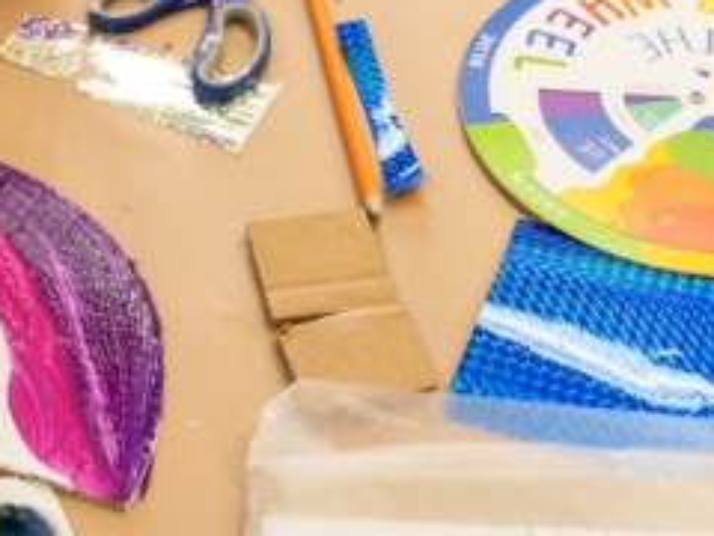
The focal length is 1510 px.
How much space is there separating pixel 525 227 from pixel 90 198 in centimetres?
22

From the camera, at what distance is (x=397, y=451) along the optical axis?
0.67 m

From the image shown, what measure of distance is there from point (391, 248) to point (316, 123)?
9 centimetres

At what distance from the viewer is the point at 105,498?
0.65 meters

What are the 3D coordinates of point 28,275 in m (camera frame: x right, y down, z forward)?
(-0.16, 0.00, 0.72)

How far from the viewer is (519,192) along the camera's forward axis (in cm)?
78

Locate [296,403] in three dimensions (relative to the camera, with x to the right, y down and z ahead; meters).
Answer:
(-0.03, 0.06, 0.69)

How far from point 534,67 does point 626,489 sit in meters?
0.26

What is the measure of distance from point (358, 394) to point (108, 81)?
246 millimetres

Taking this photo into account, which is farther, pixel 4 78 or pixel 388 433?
pixel 4 78

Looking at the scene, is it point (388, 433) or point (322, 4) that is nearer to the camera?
point (388, 433)

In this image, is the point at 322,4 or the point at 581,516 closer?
the point at 581,516

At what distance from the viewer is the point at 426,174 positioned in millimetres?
791

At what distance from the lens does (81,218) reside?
29.5 inches

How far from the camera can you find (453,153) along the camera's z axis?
80cm

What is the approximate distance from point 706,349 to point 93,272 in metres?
0.29

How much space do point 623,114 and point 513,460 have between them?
0.74ft

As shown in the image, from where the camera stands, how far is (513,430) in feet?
2.25

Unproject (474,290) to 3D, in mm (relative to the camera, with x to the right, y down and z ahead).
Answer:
(55, 10, 745)

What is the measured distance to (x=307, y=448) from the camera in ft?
2.20

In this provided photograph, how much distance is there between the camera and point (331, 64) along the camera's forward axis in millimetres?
834
